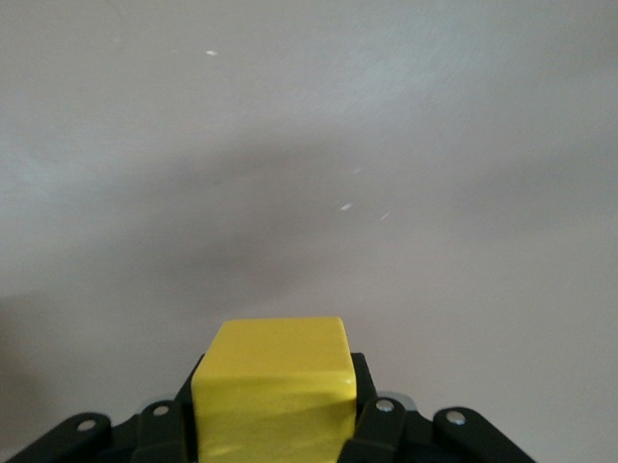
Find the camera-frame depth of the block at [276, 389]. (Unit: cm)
The camera is 11.3 centimeters from the block at [276, 389].
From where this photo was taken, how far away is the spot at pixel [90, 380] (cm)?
Maybe 40.9 centimeters.
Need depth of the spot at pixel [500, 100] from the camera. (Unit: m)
I'd estimate 0.312 meters.
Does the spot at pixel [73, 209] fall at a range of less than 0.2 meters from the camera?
No.
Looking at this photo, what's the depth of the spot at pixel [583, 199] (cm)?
Looks like 33.2 centimeters.
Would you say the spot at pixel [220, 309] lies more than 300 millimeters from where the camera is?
Yes.
